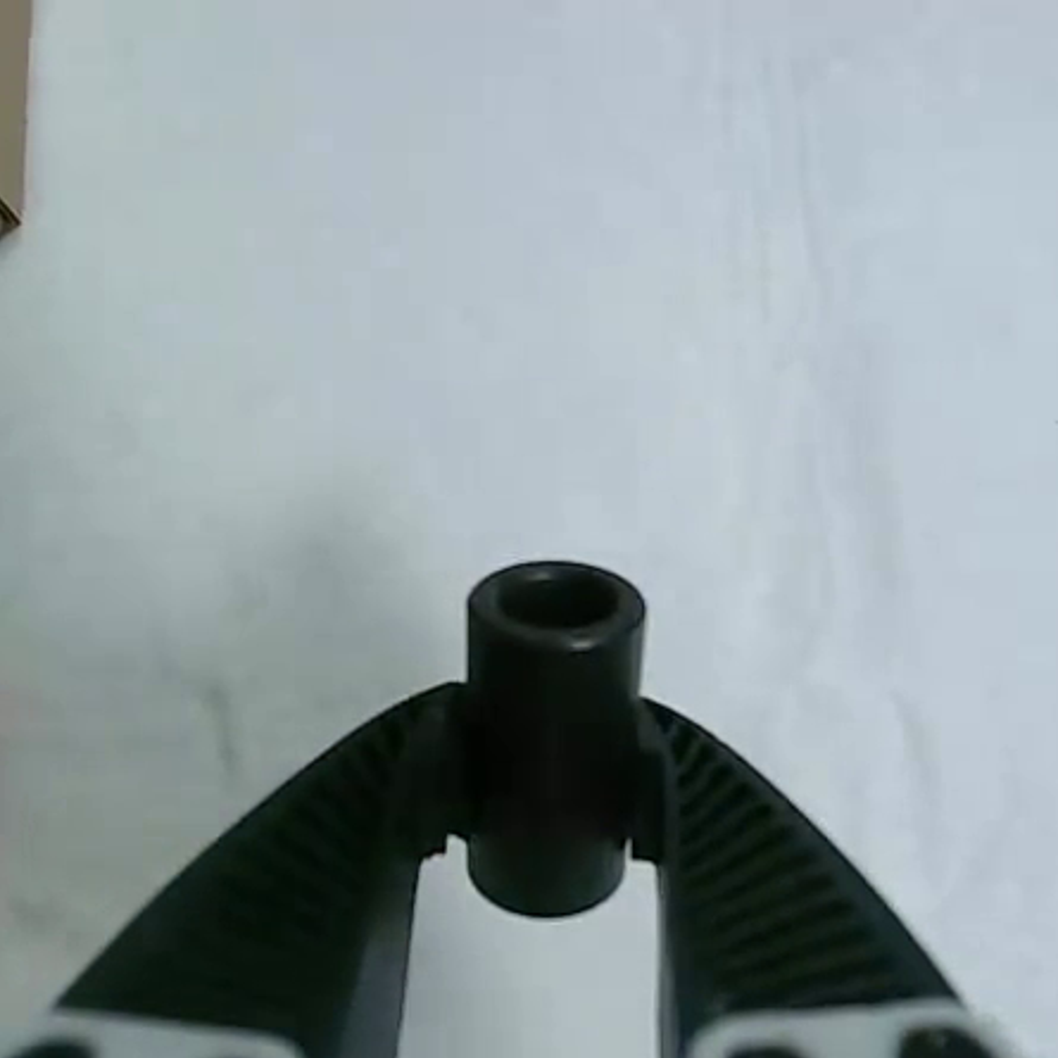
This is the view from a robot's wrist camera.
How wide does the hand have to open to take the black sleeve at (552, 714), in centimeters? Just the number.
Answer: 2.3
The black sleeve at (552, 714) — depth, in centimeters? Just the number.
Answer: 11.8
